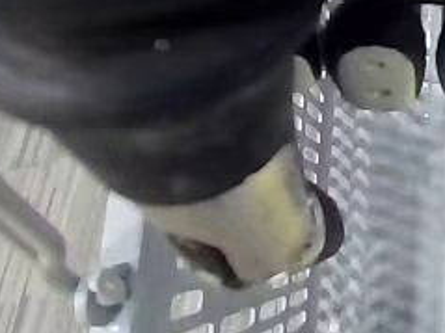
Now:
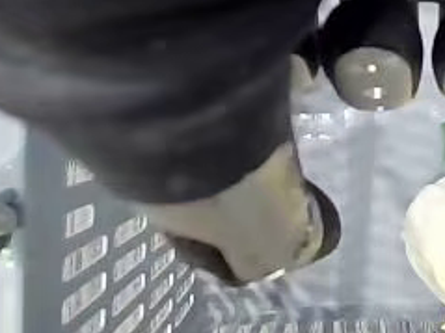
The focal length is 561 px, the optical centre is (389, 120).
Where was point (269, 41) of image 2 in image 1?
on the gripper
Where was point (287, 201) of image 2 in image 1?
on the gripper
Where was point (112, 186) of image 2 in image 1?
on the gripper
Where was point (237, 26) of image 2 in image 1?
on the gripper
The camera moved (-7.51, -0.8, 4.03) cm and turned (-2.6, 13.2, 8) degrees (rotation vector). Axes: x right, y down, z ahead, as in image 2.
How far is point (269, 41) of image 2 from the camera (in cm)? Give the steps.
Same point in image 1: it moves with the camera, so can't triangulate
Estimated depth ≈ 6.4 cm
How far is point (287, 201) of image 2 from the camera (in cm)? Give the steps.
Same point in image 1: it moves with the camera, so can't triangulate
Estimated depth ≈ 8.8 cm
